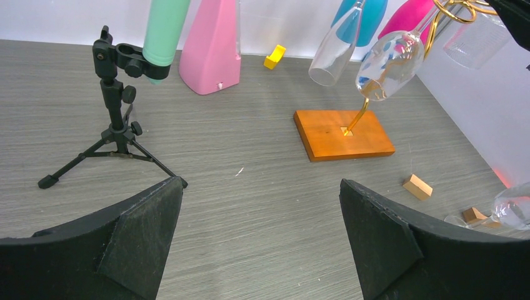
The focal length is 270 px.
gripper advance needed to reach the small black tripod = 170 mm
required lateral move for the small black tripod = left
